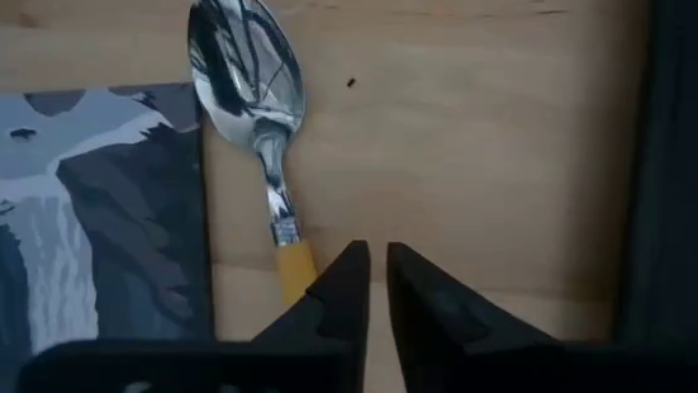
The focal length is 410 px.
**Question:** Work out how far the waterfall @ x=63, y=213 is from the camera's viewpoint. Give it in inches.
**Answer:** 6.3

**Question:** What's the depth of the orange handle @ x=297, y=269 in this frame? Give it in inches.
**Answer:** 6.1

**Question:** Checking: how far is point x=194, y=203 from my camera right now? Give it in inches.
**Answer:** 6.3

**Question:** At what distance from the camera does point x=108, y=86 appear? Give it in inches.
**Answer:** 6.2

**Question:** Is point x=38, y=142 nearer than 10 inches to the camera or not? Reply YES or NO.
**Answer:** YES

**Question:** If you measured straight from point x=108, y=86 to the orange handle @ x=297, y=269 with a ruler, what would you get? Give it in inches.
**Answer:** 4.0

